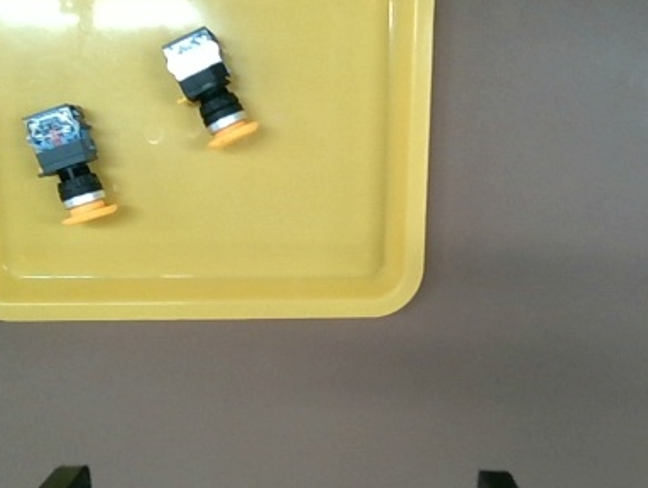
What's the 3D distance the spot at (21,421) to the yellow tray located at (347,178) (mm)?

roughly 315 mm

Looking at this photo, what's the depth of the spot at (313,438) (mm)?

roughly 527 mm

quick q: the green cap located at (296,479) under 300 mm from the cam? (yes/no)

green cap not visible

